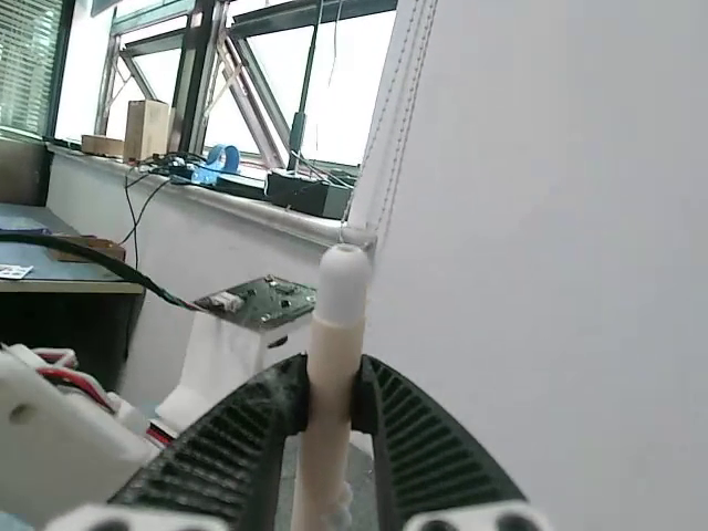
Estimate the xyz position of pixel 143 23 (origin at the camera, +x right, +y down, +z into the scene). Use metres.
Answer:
(-0.682, -0.750, 1.545)

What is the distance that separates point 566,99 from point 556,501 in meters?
0.36

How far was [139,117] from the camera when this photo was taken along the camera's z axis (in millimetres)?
1308

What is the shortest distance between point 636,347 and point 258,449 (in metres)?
0.39

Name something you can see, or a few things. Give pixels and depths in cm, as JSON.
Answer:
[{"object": "cream pen", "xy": [329, 365], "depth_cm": 12.3}]

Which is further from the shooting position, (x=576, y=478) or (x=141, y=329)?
(x=141, y=329)

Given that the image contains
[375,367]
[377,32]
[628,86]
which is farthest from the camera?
[377,32]

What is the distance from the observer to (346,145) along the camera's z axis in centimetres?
92.6

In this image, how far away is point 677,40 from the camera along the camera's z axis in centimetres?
39.0

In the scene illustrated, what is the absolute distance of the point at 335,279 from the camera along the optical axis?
0.12m

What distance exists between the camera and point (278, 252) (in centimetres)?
79.7

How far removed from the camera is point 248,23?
1.16m

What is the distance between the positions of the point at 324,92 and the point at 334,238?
44.5 centimetres

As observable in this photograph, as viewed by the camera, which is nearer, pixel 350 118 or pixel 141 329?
pixel 350 118

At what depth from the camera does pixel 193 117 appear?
1.28 m

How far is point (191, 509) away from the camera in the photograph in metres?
0.08

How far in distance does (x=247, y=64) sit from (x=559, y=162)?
3.080ft

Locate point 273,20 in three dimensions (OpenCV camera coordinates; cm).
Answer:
(-19.6, -53.4, 108.8)
